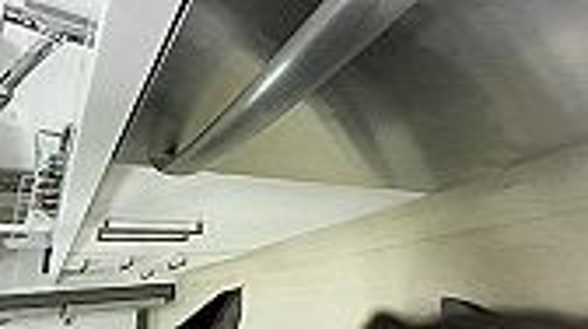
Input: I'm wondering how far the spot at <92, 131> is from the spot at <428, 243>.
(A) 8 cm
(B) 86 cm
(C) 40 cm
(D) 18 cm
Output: B
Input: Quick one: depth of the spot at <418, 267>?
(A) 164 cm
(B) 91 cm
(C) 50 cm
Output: B
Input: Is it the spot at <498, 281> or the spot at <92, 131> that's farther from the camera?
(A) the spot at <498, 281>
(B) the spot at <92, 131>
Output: A
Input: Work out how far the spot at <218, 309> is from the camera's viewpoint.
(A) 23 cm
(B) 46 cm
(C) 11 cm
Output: C
